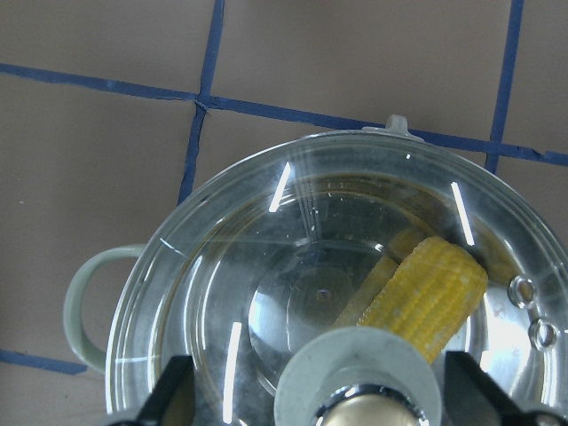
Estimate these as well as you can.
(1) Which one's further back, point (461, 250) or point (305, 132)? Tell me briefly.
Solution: Point (305, 132).
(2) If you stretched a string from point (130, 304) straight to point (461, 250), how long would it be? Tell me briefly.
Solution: About 18.9 cm.
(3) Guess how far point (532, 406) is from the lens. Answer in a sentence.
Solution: The depth is 22.6 cm.
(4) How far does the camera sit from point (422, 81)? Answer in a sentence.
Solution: That's 33.8 cm.
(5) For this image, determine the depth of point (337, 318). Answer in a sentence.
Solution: It's 31.4 cm away.
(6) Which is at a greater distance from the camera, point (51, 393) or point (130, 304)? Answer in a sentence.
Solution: The farther one is point (51, 393).
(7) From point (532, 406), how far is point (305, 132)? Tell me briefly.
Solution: approx 23.9 cm
